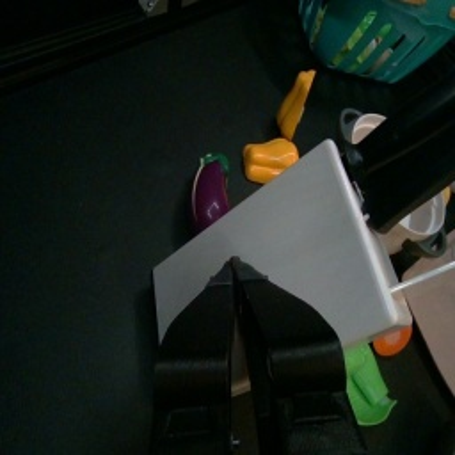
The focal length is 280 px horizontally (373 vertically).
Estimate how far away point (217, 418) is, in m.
0.069
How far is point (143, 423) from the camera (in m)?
0.186
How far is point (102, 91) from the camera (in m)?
0.274
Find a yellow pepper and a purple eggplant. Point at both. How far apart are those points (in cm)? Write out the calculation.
Yellow pepper: at (263, 164), depth ≈ 28.7 cm
Purple eggplant: at (210, 203), depth ≈ 22.6 cm
Gap in the image plane ≈ 6.1 cm
Depth gap = 28.7 - 22.6 = 6.1 cm
Total distance = √(gap in the image plane² + depth gap²) = √(6.1² + 6.1²) = 8.6 cm
